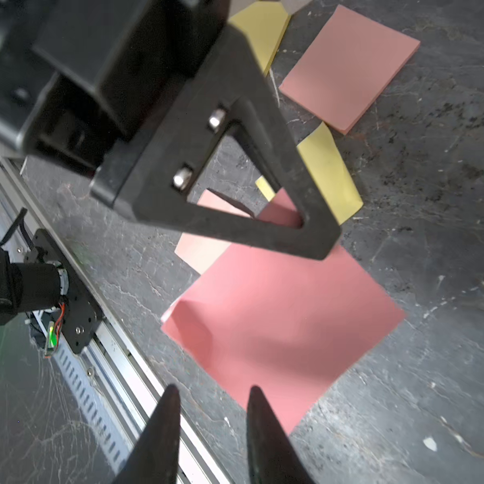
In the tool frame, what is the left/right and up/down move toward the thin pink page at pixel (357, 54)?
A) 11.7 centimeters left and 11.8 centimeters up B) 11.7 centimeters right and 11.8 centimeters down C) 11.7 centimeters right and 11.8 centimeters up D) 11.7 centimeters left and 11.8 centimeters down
C
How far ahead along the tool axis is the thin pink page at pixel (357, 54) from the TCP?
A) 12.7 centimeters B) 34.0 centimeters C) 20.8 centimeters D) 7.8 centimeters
C
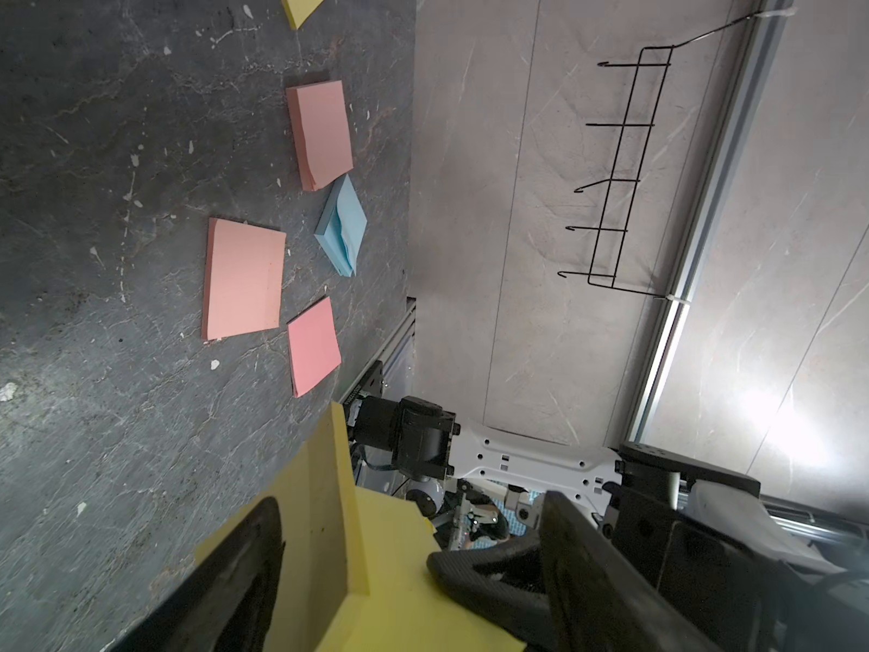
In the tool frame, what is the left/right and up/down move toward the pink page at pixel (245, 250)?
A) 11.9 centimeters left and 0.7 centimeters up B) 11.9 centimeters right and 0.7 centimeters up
A
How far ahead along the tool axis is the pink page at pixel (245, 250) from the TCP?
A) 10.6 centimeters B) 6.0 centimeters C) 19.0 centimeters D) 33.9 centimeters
C
